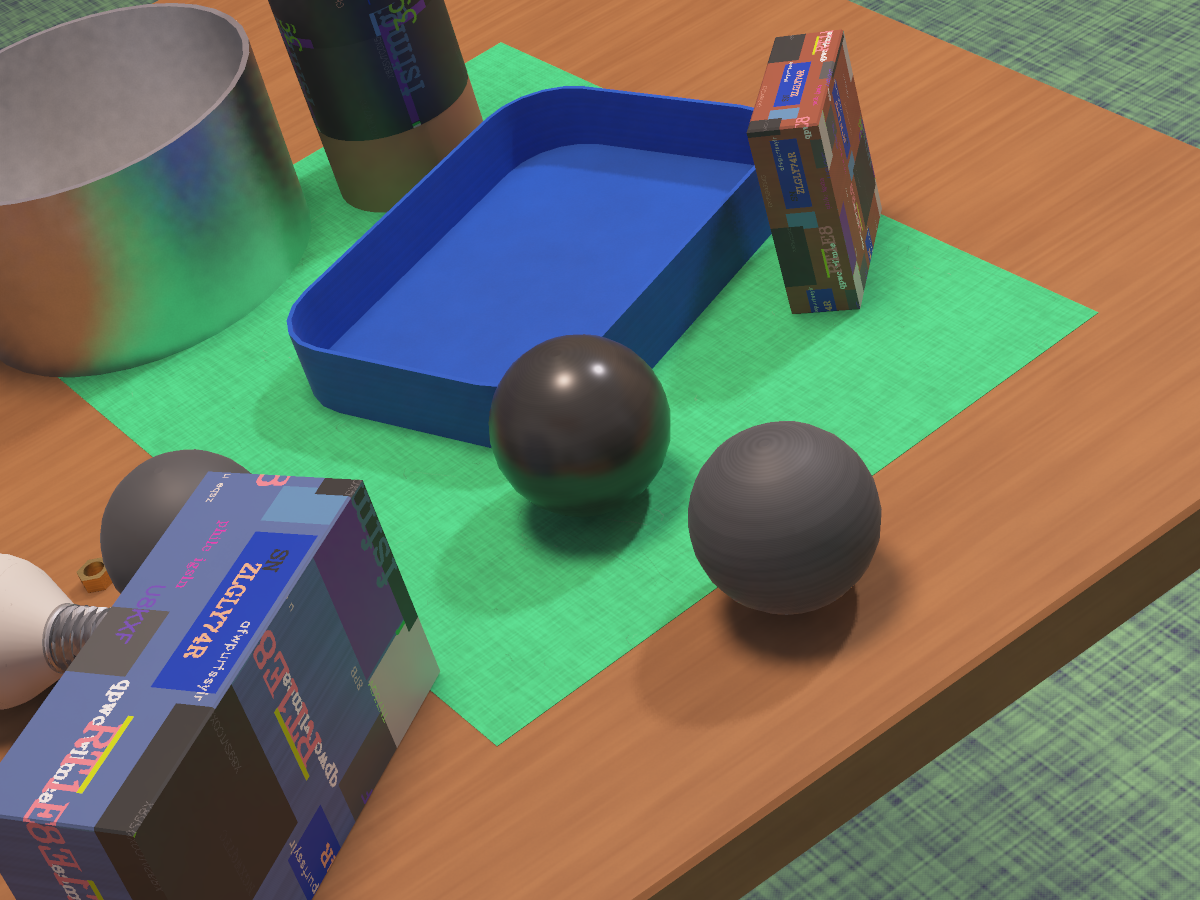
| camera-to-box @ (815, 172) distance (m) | 0.926 |
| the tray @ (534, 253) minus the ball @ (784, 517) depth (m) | 0.264 |
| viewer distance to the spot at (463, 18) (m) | 1.259 |
